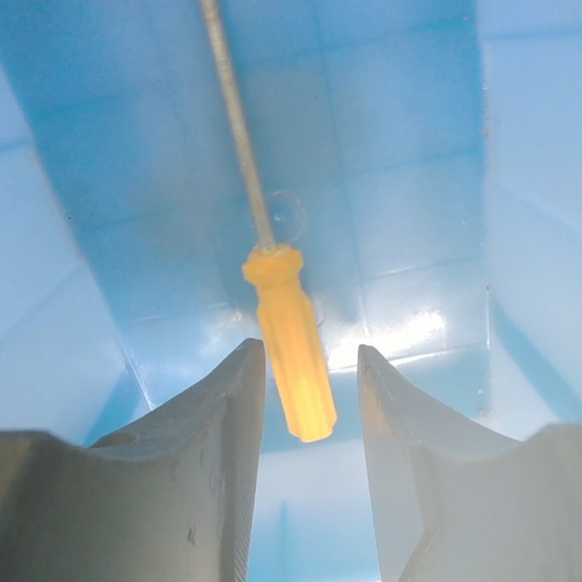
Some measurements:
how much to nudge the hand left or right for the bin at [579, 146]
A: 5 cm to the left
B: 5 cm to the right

B: 5 cm to the right

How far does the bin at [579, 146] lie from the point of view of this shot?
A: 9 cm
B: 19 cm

A: 9 cm

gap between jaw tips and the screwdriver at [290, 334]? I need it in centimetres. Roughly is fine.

1 cm

